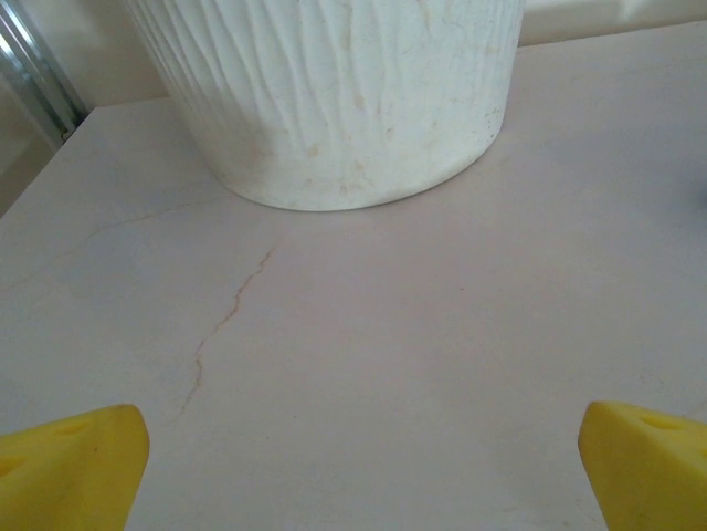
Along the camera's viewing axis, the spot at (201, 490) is 16 centimetres out.
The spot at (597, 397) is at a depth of 16 centimetres.
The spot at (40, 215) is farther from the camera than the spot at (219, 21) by 13 centimetres.
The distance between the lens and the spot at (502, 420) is 16 centimetres.
